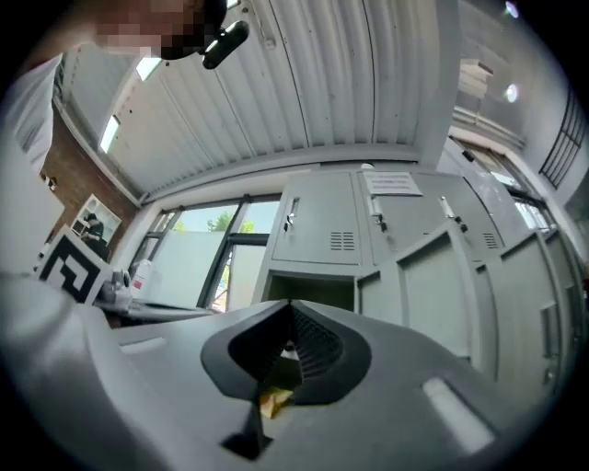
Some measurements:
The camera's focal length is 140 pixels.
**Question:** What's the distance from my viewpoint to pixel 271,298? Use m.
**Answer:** 0.396 m.

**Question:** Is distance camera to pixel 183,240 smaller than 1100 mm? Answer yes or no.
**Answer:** No

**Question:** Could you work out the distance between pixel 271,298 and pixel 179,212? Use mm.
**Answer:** Best guess: 2907 mm.

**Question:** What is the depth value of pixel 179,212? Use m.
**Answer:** 2.287 m from the camera.

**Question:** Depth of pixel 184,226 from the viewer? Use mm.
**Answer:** Pixel 184,226 sits about 2041 mm away.

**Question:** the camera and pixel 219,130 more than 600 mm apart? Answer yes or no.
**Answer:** Yes

